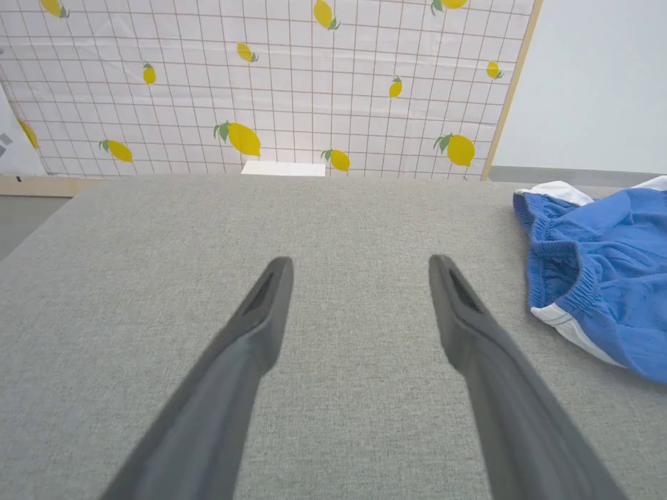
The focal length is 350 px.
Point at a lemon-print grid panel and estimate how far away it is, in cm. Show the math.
Pixel: (263, 85)
Edges: (4, 89), (507, 89)
Span in the image = 507 − 4 = 503 px
Actual span ≈ 125.8 cm
Depth = focal length × actual span / span in the image = 350 × 125.8 / 503 = 87.5 cm
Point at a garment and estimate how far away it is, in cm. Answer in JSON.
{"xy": [647, 285], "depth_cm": 28.0}
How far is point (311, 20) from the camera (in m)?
0.77
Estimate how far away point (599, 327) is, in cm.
23.2
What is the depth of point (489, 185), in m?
0.48
